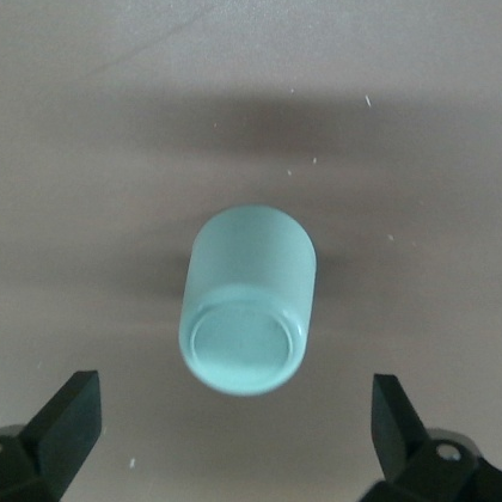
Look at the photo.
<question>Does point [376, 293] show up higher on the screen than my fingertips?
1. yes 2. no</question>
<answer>1. yes</answer>
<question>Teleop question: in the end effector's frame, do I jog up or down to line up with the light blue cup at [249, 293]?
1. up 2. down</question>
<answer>1. up</answer>
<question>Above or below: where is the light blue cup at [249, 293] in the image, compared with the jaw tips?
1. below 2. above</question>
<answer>2. above</answer>
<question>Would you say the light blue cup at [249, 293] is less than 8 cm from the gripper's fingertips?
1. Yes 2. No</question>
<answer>1. Yes</answer>
